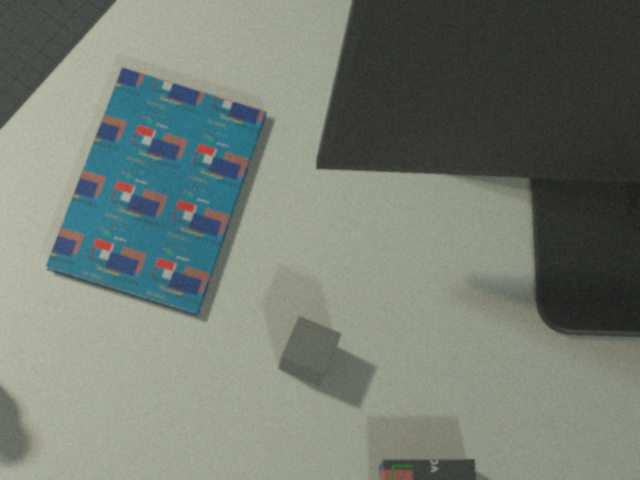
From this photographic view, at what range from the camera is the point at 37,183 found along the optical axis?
1.24 metres

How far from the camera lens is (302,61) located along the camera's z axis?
1298 mm

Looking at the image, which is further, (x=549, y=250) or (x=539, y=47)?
(x=549, y=250)

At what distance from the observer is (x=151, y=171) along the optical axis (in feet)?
4.07

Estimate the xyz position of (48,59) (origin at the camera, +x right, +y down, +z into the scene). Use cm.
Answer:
(-35.9, -23.9, 202.1)

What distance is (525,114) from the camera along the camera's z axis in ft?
3.38

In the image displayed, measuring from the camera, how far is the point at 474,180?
4.181 ft

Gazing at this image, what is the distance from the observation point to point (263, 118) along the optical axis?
126.5cm

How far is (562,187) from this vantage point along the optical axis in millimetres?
1269

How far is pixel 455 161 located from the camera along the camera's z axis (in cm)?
110.5

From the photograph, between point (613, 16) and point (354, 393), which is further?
point (354, 393)

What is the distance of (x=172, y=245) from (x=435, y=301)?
21.6cm

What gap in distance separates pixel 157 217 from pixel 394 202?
0.641ft

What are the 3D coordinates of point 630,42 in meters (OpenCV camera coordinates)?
(0.189, -0.120, 0.930)

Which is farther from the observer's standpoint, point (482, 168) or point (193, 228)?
point (193, 228)

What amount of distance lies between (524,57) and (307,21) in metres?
0.39

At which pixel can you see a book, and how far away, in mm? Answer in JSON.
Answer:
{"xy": [157, 192], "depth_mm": 1233}

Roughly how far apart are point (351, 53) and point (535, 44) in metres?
0.11
